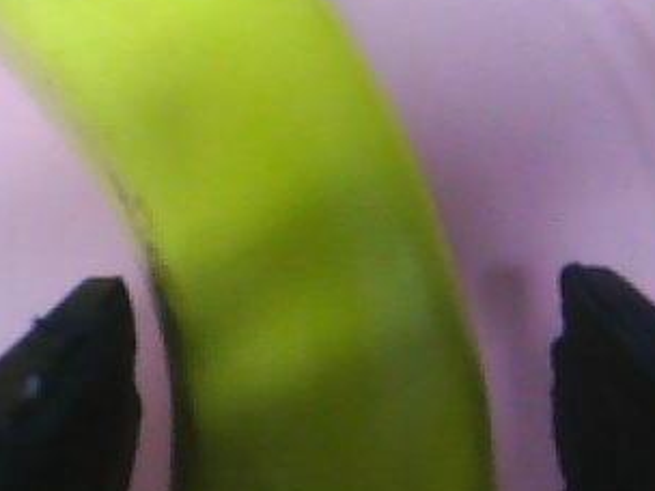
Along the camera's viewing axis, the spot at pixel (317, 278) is 11.3 centimetres out.
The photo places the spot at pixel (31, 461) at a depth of 8.2 centimetres.
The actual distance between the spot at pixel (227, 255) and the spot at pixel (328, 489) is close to 2.6 centimetres.
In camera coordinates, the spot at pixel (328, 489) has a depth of 11.3 centimetres.
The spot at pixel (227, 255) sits 11.2 centimetres from the camera.
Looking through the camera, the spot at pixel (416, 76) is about 16.2 centimetres away.
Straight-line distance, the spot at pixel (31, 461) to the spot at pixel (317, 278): 3.9 centimetres.
